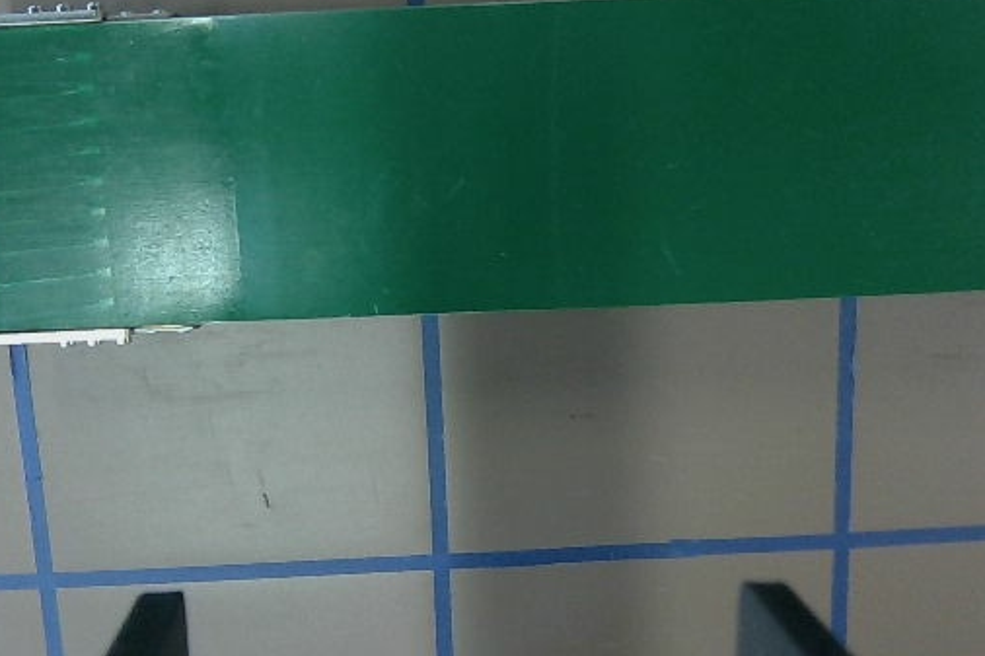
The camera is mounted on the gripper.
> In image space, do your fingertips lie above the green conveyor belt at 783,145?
No.
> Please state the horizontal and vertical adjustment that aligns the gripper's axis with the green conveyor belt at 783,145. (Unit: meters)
Move 0.180 meters right and 0.096 meters up.
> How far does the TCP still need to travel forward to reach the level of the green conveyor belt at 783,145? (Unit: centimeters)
Around 28.6 centimeters forward.
